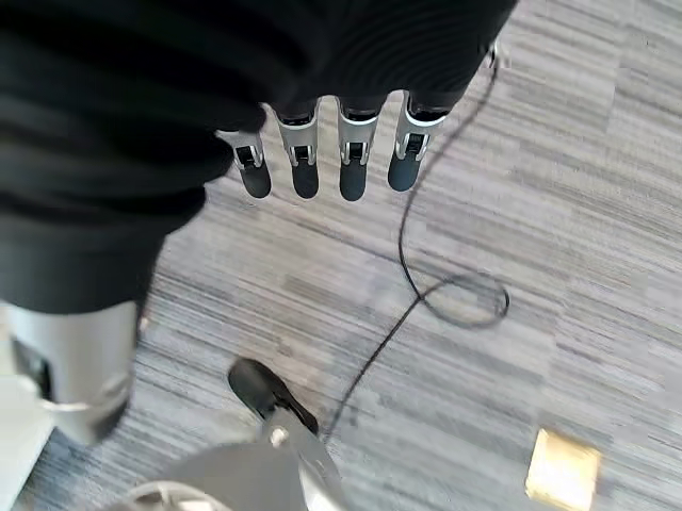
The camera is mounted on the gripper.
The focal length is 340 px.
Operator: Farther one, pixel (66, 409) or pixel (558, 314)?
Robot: Pixel (558, 314) is more distant.
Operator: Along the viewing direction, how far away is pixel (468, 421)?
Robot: The camera is 536mm from pixel (468, 421).
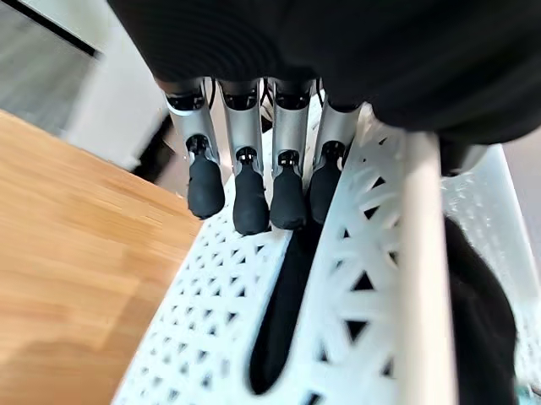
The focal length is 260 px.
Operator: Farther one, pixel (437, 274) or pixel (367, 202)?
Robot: Pixel (367, 202) is more distant.
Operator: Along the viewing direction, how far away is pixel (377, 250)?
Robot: The camera is 66mm from pixel (377, 250).
